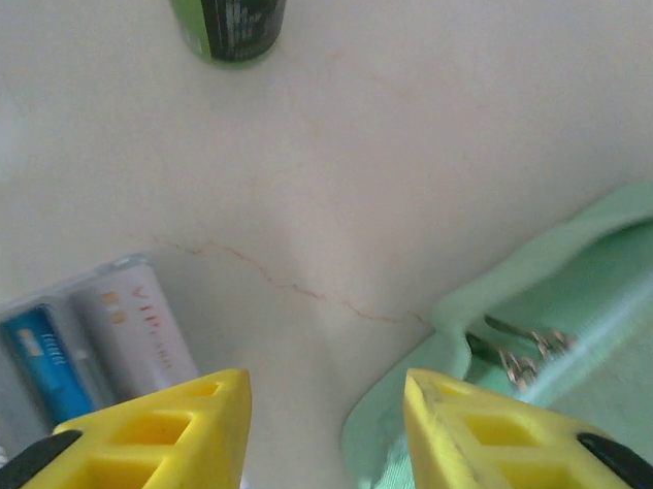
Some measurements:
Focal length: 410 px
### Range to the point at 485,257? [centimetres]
22.5

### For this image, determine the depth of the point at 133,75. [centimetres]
18.6

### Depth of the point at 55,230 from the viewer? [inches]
7.2

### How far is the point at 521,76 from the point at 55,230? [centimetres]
25.3

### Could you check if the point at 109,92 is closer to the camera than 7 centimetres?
nope

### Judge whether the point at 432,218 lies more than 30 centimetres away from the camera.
nope

